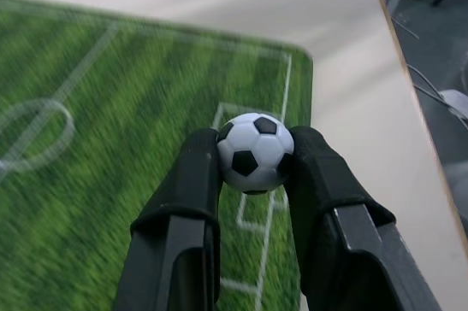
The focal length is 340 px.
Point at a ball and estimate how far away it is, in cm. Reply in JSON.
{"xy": [255, 142], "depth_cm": 8.8}
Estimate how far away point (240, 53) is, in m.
0.207
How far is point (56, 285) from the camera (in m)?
0.116
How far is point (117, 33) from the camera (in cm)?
21.8
